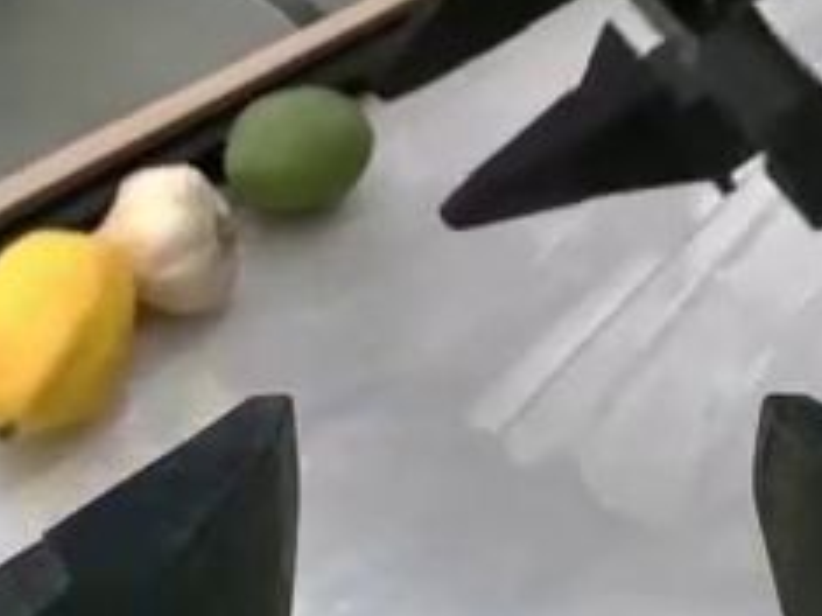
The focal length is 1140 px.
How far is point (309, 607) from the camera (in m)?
0.335
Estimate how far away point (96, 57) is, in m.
1.650
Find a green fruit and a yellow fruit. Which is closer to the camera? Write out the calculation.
Green fruit: at (299, 141), depth ≈ 40.5 cm
Yellow fruit: at (43, 337), depth ≈ 31.9 cm
Depths: 31.9 < 40.5
Answer: yellow fruit
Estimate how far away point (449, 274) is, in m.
0.431
